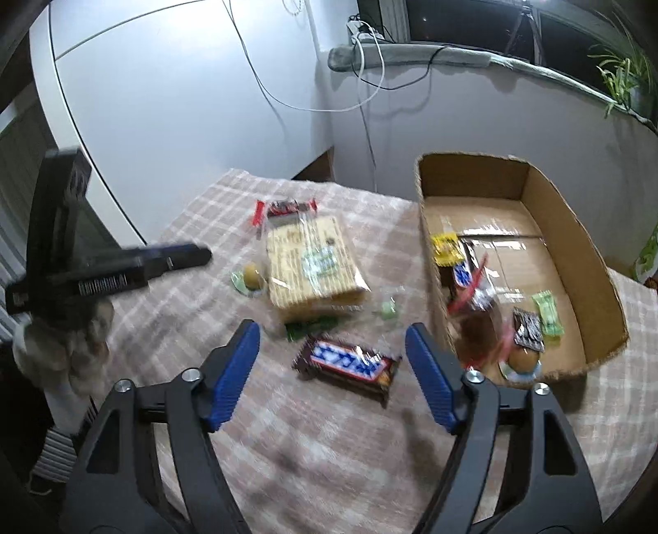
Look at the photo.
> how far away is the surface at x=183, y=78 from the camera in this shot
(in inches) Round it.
12
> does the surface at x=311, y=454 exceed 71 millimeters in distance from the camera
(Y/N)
Y
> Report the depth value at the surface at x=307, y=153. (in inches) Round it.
26
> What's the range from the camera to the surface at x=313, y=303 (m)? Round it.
0.20
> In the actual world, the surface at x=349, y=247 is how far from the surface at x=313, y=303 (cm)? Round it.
6
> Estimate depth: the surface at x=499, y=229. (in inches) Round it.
10
